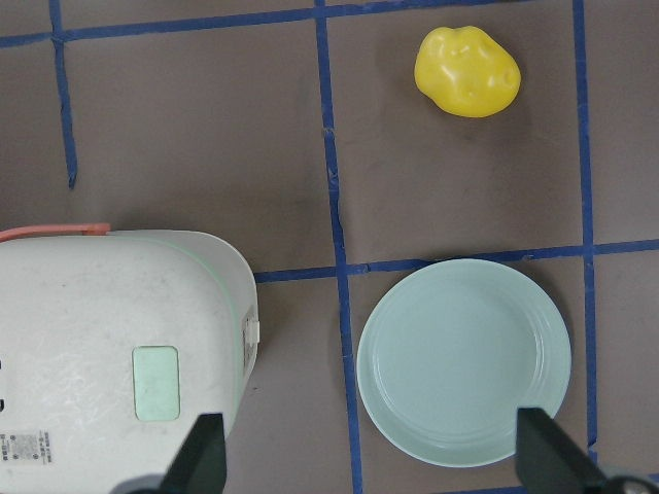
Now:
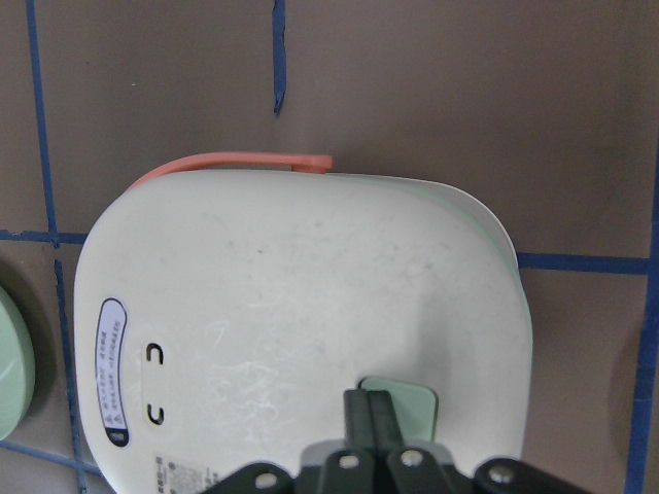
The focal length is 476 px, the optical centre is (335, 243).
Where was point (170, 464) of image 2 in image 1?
[11, 437]
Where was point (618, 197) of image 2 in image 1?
[312, 230]
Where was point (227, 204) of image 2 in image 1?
[38, 260]
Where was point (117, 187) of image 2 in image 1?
out of view
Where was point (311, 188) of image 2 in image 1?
[93, 246]
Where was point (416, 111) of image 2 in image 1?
[180, 183]
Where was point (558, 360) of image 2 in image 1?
[295, 340]
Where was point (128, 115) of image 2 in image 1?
out of view
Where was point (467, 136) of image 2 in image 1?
[217, 198]
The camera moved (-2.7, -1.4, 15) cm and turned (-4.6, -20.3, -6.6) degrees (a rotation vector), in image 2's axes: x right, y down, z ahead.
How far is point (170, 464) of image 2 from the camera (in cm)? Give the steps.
Match in image 1: (11, 437)
Lens distortion: small
With the camera's turn undone = (11, 437) rotated by (4.6, 20.3, 6.6) degrees = (207, 345)
Shift in y = 345 - 464 = -119 px
Pixels from centre = 345 - 243 = 102 px
Depth = (focal length * move down - pixels from centre * move ahead) / shift = (476 * (-1.4) - 102 * 15) / (-119) = (-666.4 - 1530) / (-119) = -2196.4 / (-119) = 18.5 cm
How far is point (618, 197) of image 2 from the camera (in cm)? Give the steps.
Match in image 1: (312, 230)
Lens distortion: small
With the camera's turn undone = (312, 230) rotated by (4.6, 20.3, 6.6) degrees = (490, 197)
Shift in x = 490 - 618 = -128 px
Pixels from centre = 490 - 335 = 155 px
Depth = (focal length * move right - pixels from centre * move ahead) / shift = (476 * (-2.7) - 155 * 15) / (-128) = (-1285.2 - 2325) / (-128) = -3610.2 / (-128) = 28.2 cm
